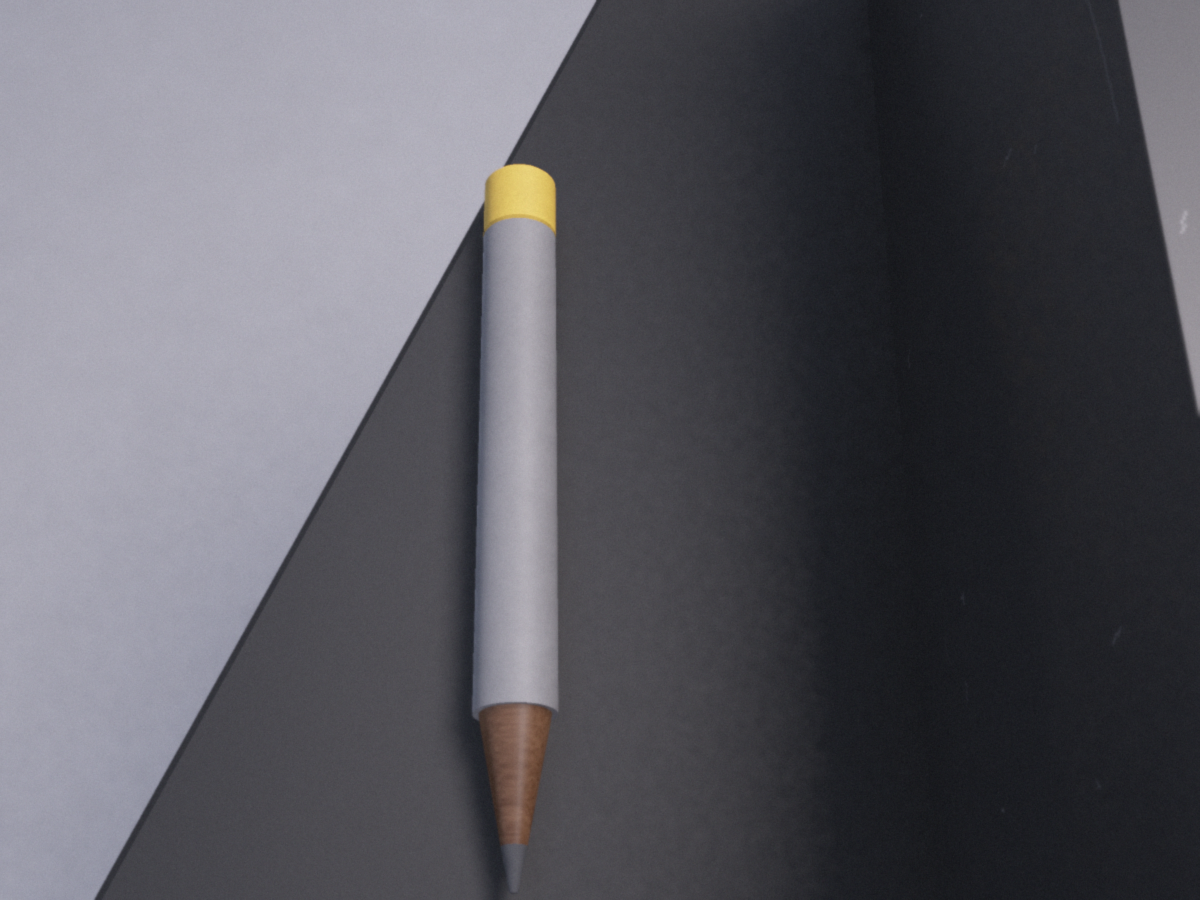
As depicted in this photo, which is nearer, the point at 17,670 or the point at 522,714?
the point at 522,714

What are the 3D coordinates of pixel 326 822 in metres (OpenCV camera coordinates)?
(-0.048, 0.065, 0.236)

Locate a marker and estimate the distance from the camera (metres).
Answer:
(517, 501), 0.248 metres

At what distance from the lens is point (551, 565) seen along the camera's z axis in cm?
24.7

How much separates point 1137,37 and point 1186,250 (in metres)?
0.031

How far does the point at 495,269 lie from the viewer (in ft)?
0.898

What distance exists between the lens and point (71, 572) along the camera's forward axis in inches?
40.45

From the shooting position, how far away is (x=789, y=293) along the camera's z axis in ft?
0.947

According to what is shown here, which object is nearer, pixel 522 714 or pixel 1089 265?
pixel 1089 265

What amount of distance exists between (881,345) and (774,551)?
53 mm

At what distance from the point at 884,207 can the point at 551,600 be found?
12.1 cm

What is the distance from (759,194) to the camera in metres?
0.301

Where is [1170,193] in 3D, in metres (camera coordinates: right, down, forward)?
(0.064, -0.029, 0.152)

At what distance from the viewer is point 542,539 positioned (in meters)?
0.247

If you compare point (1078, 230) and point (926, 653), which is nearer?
point (1078, 230)

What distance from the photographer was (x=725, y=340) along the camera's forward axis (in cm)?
28.3

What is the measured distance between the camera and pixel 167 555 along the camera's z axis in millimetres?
1035

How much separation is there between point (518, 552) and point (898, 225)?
0.356 ft
